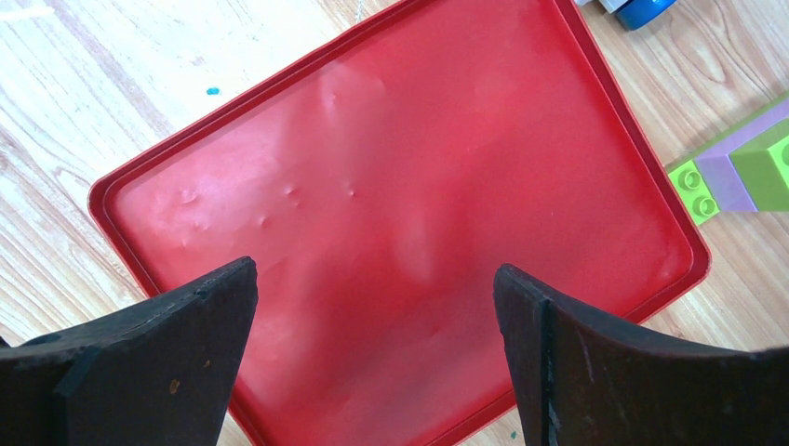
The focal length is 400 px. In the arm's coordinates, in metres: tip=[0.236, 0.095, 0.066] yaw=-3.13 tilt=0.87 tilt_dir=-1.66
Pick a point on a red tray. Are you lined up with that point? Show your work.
Red tray: at (436, 155)
Going straight down, the gripper lands at: (368, 255)
Gap right in the picture ≈ 0.035 m
Gap up in the picture ≈ 0.050 m
Picture right, in the arm's axes = (cos(yaw), sin(yaw)) = (cos(-3.13), sin(-3.13)) = (-1.000, -0.012)
Picture up, in the arm's axes = (-sin(yaw), cos(yaw)) = (0.012, -1.000)
Move = gap right × picture right + gap up × picture up = 0.035 × (-1.000, -0.012) + 0.050 × (0.012, -1.000) = (-0.034, -0.050) m
Target = tip + move = (0.236, 0.095) + (-0.034, -0.050) = (0.202, 0.045) m
Distance to move = √((-0.034)² + (-0.050)²) = 0.060 m
Lined up (within 0.02 m)? 0.060 ≥ 0.02, so no
